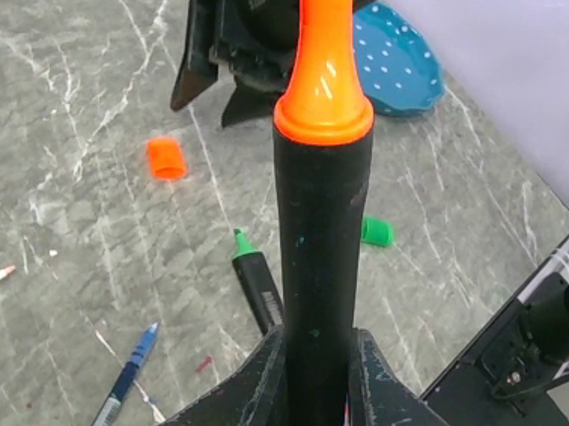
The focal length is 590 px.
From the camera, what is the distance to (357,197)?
0.316 ft

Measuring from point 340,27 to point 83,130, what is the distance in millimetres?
446

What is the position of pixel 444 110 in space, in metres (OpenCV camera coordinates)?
(0.206, -0.131, 0.754)

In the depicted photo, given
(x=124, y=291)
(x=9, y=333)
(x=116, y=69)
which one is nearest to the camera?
(x=9, y=333)

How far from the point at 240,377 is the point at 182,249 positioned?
376mm

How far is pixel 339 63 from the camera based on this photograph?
0.293 feet

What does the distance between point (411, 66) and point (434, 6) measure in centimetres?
15.2

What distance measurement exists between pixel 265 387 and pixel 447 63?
33.14 inches

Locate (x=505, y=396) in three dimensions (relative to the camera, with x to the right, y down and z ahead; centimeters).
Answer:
(20.3, 16.8, 51.1)

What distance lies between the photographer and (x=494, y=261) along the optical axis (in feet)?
2.069

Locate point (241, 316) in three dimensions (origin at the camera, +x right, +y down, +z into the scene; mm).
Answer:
(-33, 81, 460)

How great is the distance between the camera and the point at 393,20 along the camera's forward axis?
777mm

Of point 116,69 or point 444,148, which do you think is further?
point 444,148

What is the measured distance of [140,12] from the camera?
607 millimetres

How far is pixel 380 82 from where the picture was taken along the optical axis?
70.3 cm

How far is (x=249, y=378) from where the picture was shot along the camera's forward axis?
0.105m

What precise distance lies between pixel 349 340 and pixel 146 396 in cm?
31.2

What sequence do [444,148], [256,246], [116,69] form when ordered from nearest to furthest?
[256,246] < [116,69] < [444,148]

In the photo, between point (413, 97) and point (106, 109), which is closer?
point (106, 109)

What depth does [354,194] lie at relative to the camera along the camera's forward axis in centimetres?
9.6

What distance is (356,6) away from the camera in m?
0.358

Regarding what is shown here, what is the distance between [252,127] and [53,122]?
176 millimetres

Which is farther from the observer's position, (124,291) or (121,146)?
(121,146)
